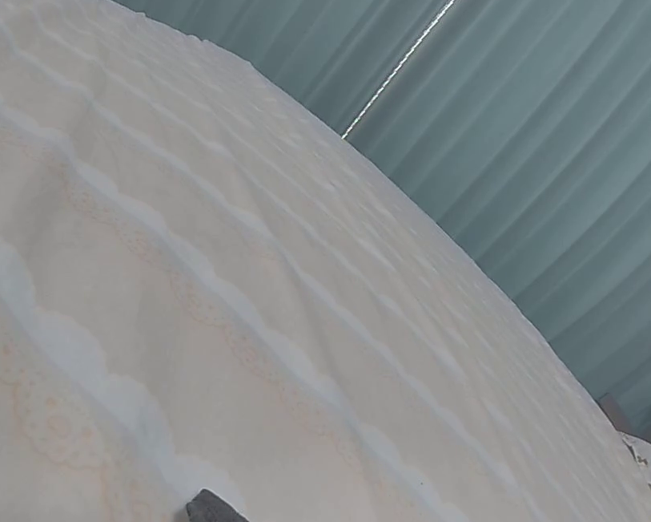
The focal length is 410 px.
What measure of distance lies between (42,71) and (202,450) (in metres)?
0.256

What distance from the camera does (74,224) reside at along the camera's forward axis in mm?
134

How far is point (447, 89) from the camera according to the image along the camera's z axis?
1.290 meters

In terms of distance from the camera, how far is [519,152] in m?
1.303

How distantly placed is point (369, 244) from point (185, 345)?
0.297 meters

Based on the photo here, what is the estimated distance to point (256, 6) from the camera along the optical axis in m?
1.315

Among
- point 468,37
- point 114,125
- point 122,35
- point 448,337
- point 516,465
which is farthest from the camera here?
point 468,37

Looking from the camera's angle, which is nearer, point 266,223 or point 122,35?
point 266,223

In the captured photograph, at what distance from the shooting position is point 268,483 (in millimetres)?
112

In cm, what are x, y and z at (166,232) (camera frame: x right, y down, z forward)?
(-6.8, -1.4, 17.3)

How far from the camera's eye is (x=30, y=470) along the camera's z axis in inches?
2.56

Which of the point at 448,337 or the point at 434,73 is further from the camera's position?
the point at 434,73

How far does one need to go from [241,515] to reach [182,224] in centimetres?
13.5

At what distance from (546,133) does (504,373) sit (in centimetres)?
108.4

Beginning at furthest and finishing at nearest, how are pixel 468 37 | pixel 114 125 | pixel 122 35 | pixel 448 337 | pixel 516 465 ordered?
1. pixel 468 37
2. pixel 122 35
3. pixel 448 337
4. pixel 516 465
5. pixel 114 125

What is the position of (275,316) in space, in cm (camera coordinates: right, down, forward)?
(-2.2, 2.4, 18.6)

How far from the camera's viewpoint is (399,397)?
0.716ft

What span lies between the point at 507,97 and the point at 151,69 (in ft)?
3.838

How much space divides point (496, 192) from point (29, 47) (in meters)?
1.339

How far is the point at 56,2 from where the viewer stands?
391 mm

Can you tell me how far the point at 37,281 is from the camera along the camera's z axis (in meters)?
0.103

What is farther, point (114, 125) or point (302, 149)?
point (302, 149)

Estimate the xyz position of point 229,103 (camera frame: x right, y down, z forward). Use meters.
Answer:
(-0.108, -0.195, 0.494)
